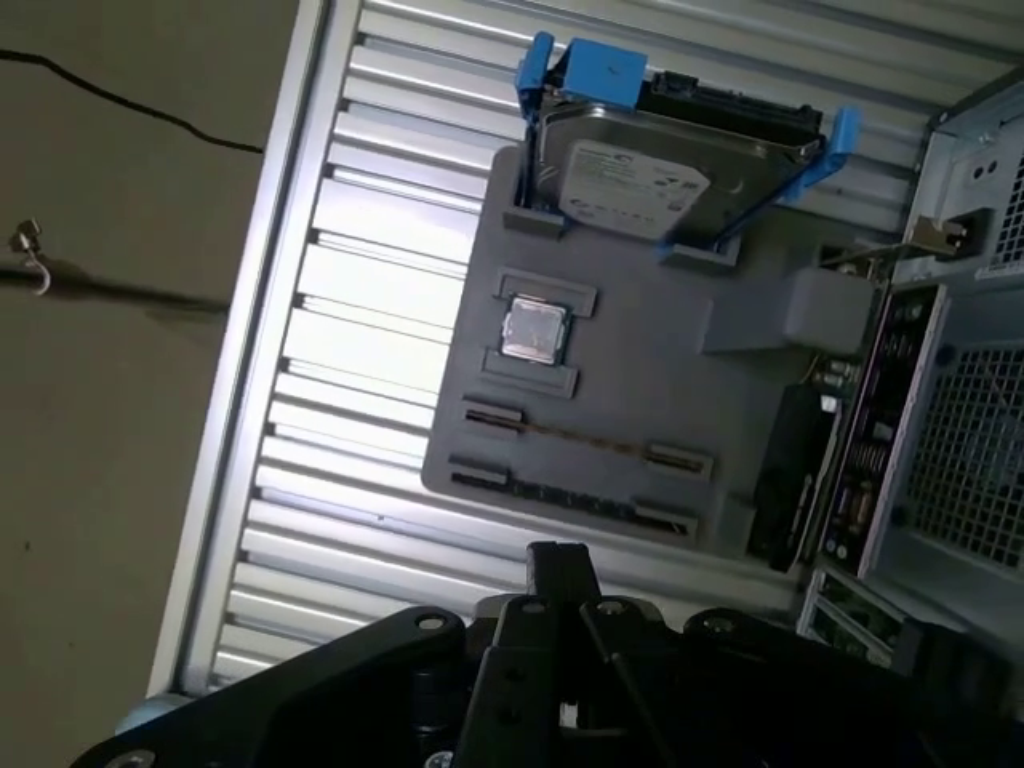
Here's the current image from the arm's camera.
Question: For a two-finger grasp, how wide is the processor chip seen at (535, 324)? [centimeters] No need to be exact. Tell me briefly.
Answer: The processor chip seen at (535, 324): about 4 centimetres.

Question: How much distance lies between the processor chip seen at (535, 324) and the grey parts tray seen at (634, 431), point to point? [centimeters] No need to be exact. Answer in a sentence.
Answer: My estimate is 9 centimetres.

